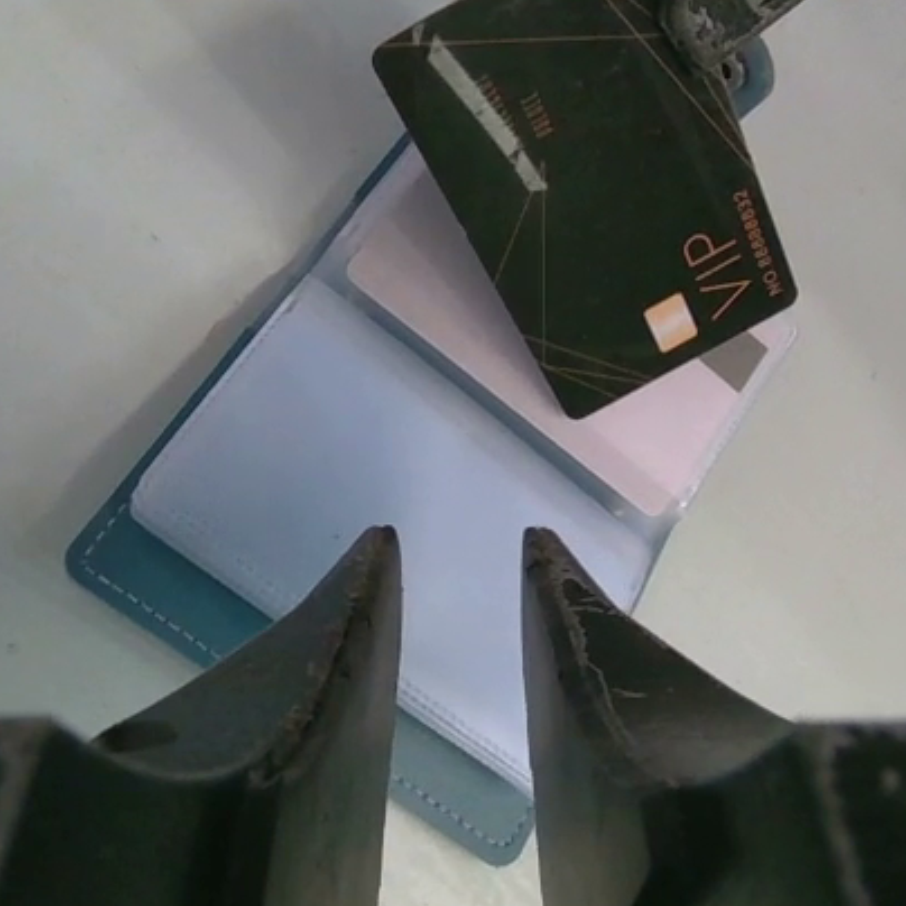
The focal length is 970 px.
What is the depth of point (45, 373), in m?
0.180
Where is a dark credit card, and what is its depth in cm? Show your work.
Pixel: (572, 128)
Opposite edges: (468, 235), (725, 93)
Size in pixels = √((725 − 468)² + (235 − 93)²) = 294 px
Actual size ≈ 5.2 cm
Depth = focal length × actual size ÷ size in pixels = 970 × 5.2 ÷ 294 = 17.2 cm
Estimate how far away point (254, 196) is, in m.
0.206
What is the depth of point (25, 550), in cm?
17.1
